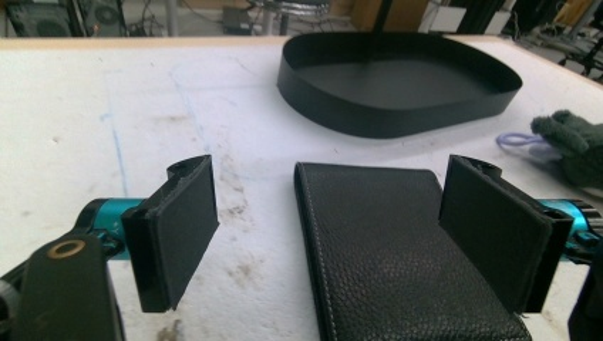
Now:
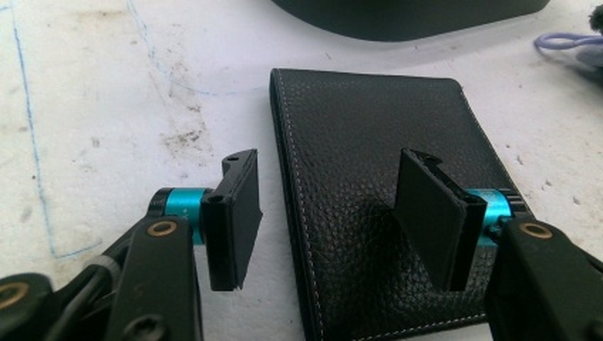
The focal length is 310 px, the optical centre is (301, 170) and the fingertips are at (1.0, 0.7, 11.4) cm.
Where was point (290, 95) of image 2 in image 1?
[310, 182]
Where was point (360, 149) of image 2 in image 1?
[362, 222]
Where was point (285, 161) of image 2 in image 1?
[307, 229]
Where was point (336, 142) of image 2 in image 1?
[344, 216]
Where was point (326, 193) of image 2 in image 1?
[338, 252]
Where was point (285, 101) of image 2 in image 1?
[307, 186]
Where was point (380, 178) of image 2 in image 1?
[377, 243]
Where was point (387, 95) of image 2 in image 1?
[380, 182]
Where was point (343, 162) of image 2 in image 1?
[350, 231]
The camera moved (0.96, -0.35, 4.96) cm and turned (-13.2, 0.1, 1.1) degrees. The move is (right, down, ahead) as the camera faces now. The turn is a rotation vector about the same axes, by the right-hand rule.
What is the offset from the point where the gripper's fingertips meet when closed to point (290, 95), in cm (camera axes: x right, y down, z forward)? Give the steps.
In image 1: (310, 182)
Lens distortion: small
Without the rotation = (310, 182) rotated by (13.2, -0.1, -1.1) degrees = (309, 110)
Shift in x = 309 - 290 = 19 px
Pixels from centre = 309 - 301 = 8 px
Depth = (focal length × move right - pixels from centre × move ahead) / shift = (310 × 0.96 - 8 × 4.96) / 19 = (297.6 - 39.68) / 19 = 257.92 / 19 = 13.6 cm
Right of the camera = (x - centre x) × depth / focal length = (290 - 301) × 13.6 / 310 = -0.5 cm
Down from the camera = (y - centre y) × depth / focal length = (95 - 170) × 13.6 / 310 = -3.3 cm
Offset = (right, down, depth) - fingertips = (-0.5, -3.3, 13.6) - (1.0, 0.7, 11.4) = (-1.5, -4.0, 2.2) cm
Would closing now pinch that exact spot? no
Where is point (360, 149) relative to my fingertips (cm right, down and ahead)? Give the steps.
In image 1: (362, 222)
Lens distortion: small
Without the rotation = (362, 222) rotated by (13.2, -0.1, -1.1) degrees = (361, 149)
Shift in x = 361 - 360 = 1 px, too small to triangulate
Estimated depth ≈ 12.4 cm
Right of the camera = (x - centre x) × depth / focal length = (360 - 301) × 12.4 / 310 = 2.4 cm
Down from the camera = (y - centre y) × depth / focal length = (149 - 170) × 12.4 / 310 = -0.8 cm
Offset = (right, down, depth) - fingertips = (2.4, -0.8, 12.4) - (1.0, 0.7, 11.4) = (1.4, -1.5, 1.0) cm
Would closing now pinch that exact spot? maybe
